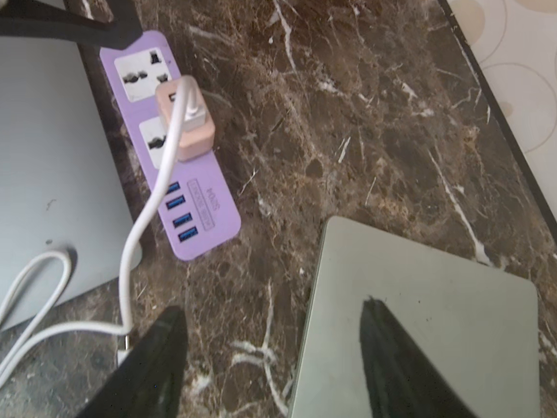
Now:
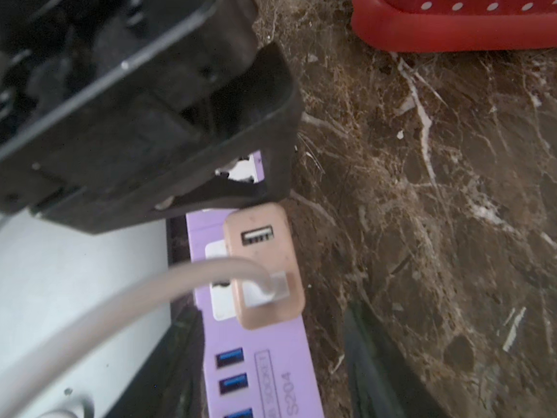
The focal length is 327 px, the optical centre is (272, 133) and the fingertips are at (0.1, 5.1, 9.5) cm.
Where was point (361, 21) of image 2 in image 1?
out of view
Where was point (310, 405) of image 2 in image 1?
[226, 202]
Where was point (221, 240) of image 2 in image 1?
[154, 117]
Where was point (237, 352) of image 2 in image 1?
[174, 185]
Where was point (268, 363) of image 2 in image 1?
[196, 186]
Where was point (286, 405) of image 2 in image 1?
[212, 205]
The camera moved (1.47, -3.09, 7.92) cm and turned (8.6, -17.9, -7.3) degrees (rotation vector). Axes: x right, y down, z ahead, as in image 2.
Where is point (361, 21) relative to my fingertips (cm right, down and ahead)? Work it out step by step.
In image 1: out of view, so can't triangulate
Estimated depth ~ 23.0 cm
Right of the camera ~ 6.3 cm
Down from the camera ~ -7.3 cm
From the fingertips = (right, down, depth) - fingertips = (6.3, -7.3, 23.0) - (0.1, 5.1, 9.5) = (6.2, -12.4, 13.5) cm
Would the fingertips close on that exact spot? no
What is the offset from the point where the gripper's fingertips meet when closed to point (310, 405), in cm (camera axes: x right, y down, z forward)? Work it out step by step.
In image 1: (226, 202)
Lens distortion: small
With the camera's turn undone = (226, 202) rotated by (-8.6, 17.9, 7.3) degrees = (317, 256)
Disparity in y = 256 - 405 = -149 px
Pixels from centre = 256 - 133 = 123 px
Depth = (focal length * move down - pixels from centre * move ahead) / disparity = (327 * (-3.09) - 123 * 7.92) / (-149) = (-1010.43 - 974.16) / (-149) = -1984.59 / (-149) = 13.3 cm
Right of the camera ~ 1.5 cm
Down from the camera ~ 10.3 cm
From the fingertips = (right, down, depth) - fingertips = (1.5, 10.3, 13.3) - (0.1, 5.1, 9.5) = (1.4, 5.2, 3.8) cm
Would the fingertips close on that exact spot? no
